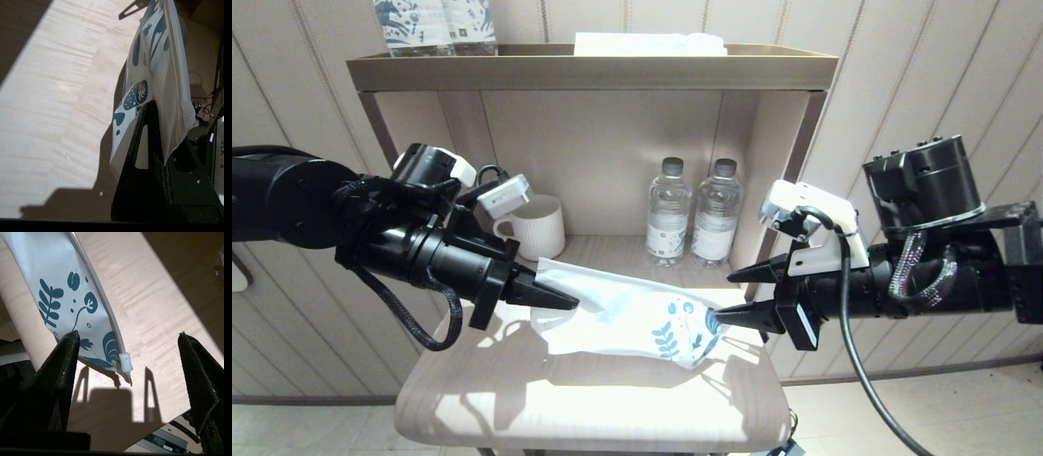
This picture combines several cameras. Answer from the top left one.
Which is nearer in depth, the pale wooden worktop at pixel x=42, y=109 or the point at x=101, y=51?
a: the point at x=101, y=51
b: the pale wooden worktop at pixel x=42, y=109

b

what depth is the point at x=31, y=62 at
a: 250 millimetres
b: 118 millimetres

a

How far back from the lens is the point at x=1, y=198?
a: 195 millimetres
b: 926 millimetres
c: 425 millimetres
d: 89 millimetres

a

